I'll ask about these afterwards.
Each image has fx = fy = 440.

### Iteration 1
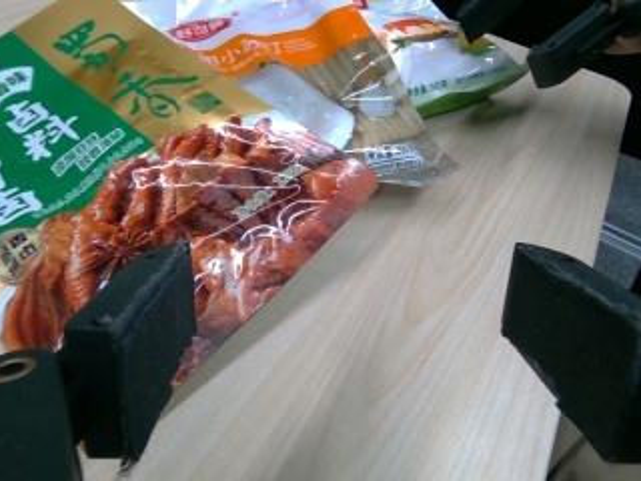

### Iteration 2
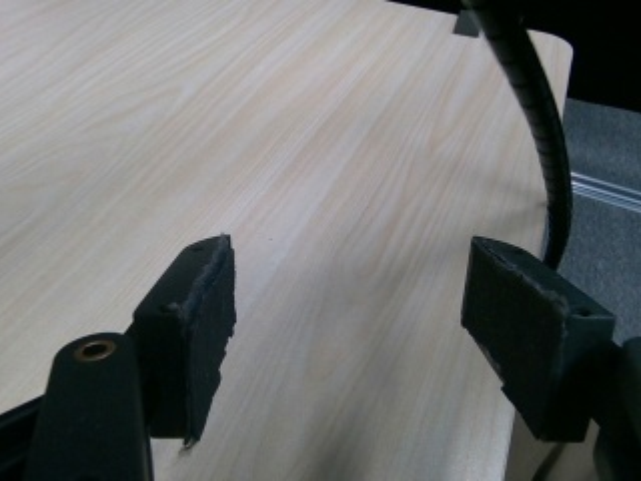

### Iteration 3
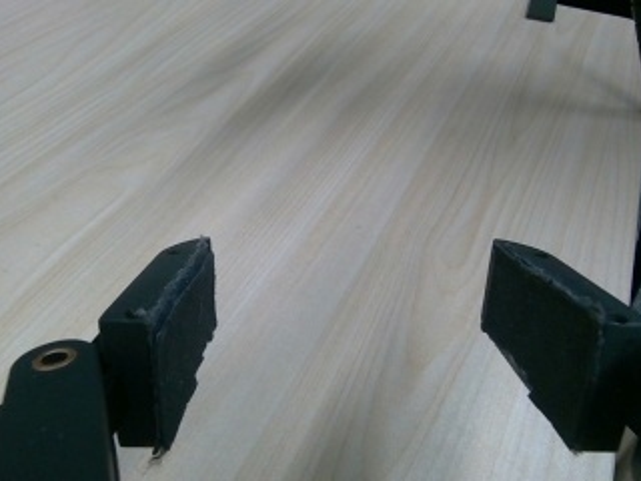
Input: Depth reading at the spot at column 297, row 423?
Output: 14.9 cm
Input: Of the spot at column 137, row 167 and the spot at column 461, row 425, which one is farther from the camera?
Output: The spot at column 137, row 167
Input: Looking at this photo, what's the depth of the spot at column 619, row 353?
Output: 6.9 cm
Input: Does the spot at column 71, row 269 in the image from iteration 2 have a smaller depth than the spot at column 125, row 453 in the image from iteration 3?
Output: No
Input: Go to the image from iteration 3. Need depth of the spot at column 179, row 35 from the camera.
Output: 31.8 cm
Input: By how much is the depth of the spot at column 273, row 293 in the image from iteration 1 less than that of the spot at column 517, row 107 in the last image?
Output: 8.7 cm
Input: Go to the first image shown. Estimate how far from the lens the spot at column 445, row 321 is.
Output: 20.1 cm
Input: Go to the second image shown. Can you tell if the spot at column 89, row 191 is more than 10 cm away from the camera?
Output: Yes
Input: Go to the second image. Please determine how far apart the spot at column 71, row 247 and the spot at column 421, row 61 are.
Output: 26.4 cm
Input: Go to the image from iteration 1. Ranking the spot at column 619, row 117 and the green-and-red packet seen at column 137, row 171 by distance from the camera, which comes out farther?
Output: The spot at column 619, row 117
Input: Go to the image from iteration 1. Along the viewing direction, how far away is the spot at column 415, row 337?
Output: 19.3 cm
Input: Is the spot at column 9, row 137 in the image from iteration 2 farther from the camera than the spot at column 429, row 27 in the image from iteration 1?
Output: No
